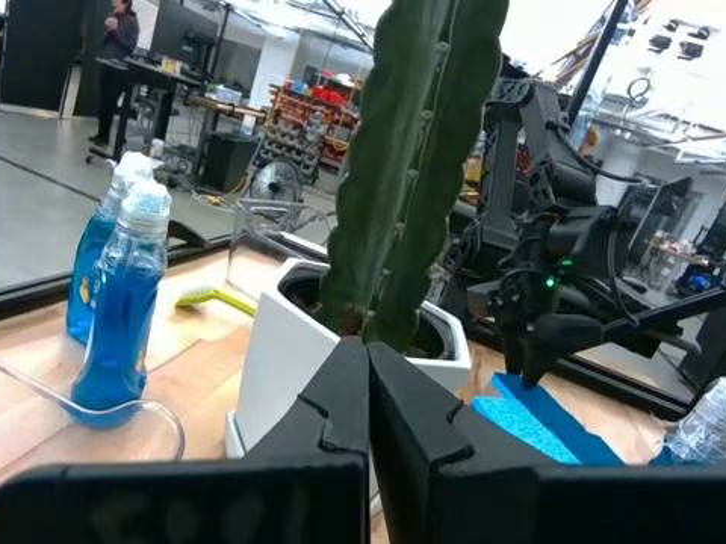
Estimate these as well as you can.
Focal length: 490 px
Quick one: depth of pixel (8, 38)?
3.32 m
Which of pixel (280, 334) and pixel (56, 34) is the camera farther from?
pixel (56, 34)
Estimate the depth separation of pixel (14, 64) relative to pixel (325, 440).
3.35 m
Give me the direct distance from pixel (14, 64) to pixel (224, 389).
4.26 m
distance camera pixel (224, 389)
0.34 m
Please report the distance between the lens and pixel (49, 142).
3.27 m
